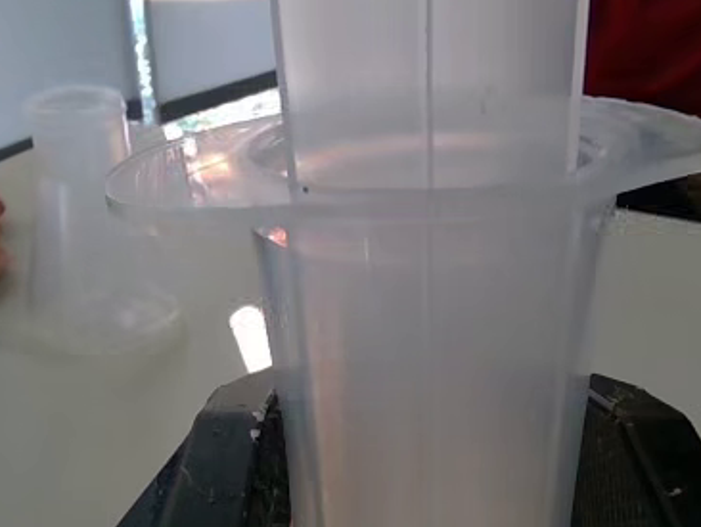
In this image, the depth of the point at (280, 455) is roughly 0.084 m.
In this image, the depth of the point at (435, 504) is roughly 0.079 m.
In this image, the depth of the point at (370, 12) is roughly 0.067 m.
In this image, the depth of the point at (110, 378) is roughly 0.403 m.
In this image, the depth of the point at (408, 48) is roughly 0.068 m.
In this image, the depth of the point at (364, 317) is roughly 0.073 m.
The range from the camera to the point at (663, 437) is 0.071 m.
